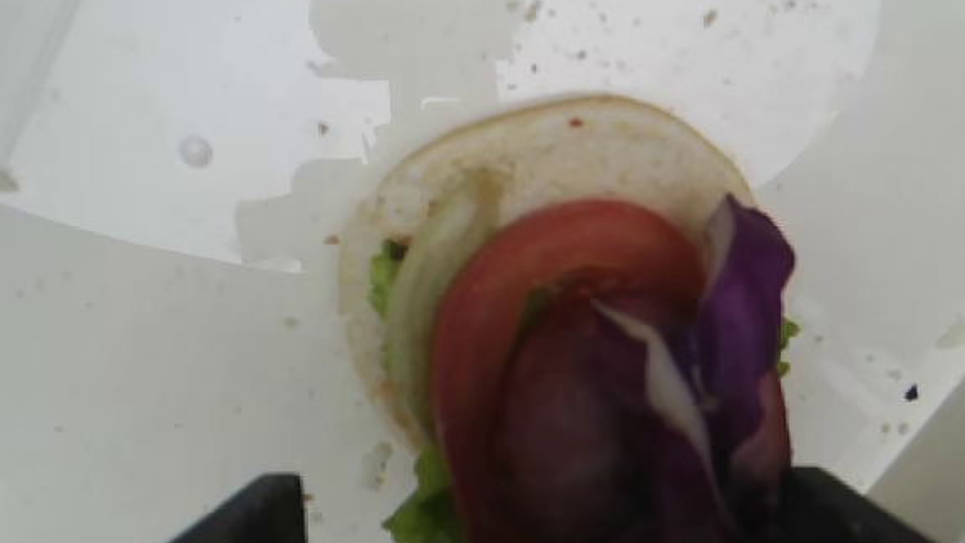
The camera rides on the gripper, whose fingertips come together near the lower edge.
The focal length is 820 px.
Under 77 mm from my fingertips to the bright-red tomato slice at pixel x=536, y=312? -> Yes
